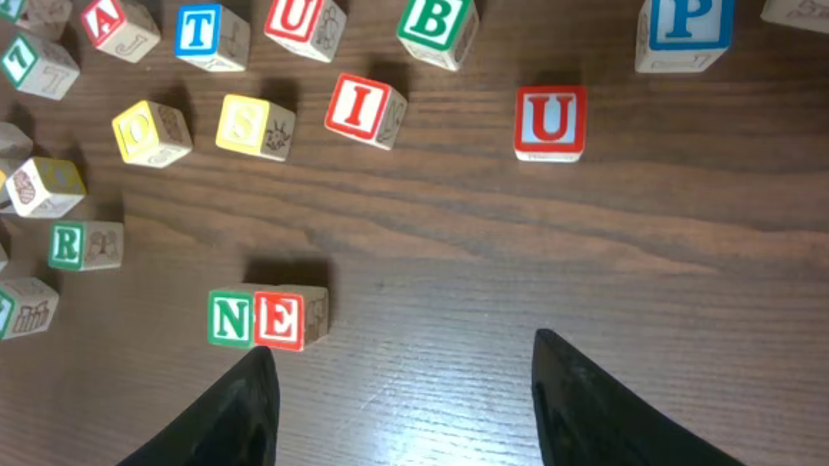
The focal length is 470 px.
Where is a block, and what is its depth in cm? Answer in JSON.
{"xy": [689, 5], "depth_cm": 19.1}
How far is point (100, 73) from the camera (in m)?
0.33
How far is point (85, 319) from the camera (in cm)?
32.9
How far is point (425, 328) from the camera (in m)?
0.25
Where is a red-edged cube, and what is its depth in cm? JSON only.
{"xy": [549, 137], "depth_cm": 20.7}
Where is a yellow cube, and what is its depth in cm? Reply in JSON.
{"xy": [257, 123], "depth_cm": 25.4}
